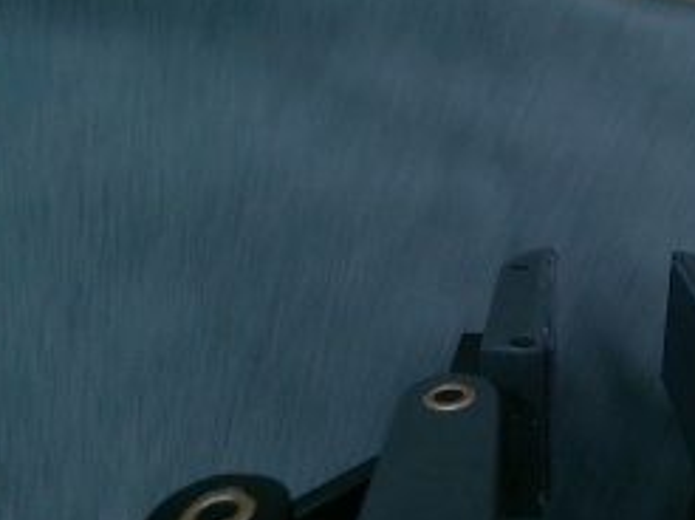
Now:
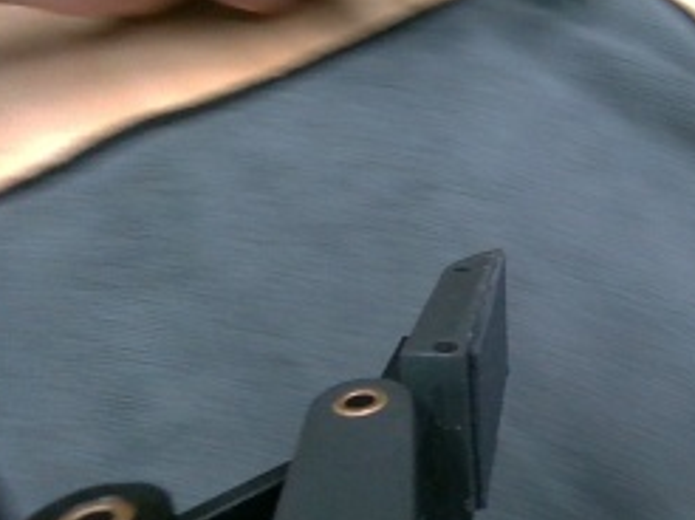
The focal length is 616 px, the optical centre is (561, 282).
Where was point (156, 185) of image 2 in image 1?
out of view
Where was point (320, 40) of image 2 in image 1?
out of view
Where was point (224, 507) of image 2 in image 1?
on the gripper
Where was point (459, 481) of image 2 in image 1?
on the gripper
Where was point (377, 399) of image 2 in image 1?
on the gripper
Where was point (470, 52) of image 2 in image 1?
out of view
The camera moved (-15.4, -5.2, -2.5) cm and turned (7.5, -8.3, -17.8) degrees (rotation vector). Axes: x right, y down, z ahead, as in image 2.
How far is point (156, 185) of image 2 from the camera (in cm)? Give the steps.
In image 1: out of view, so can't triangulate
Depth ≈ 19.2 cm
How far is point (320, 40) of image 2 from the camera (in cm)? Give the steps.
In image 1: out of view, so can't triangulate
Depth ≈ 24.1 cm
